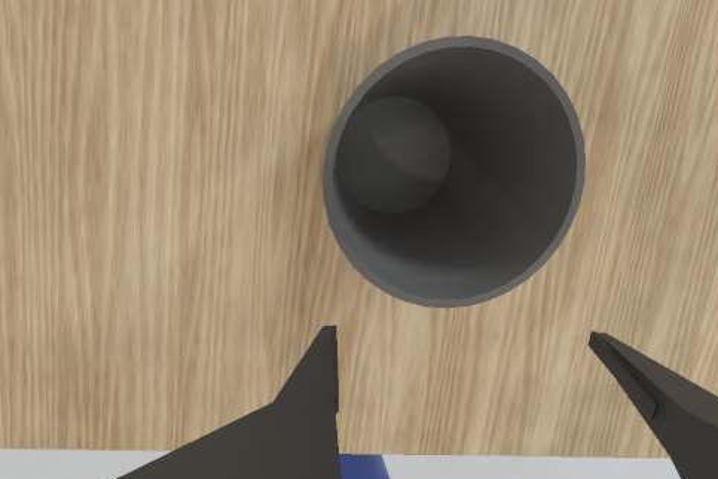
The cup sits 5.3 inches from the gripper's fingertips.
The point at [141, 149] sits 6.8 inches from the gripper's fingertips.
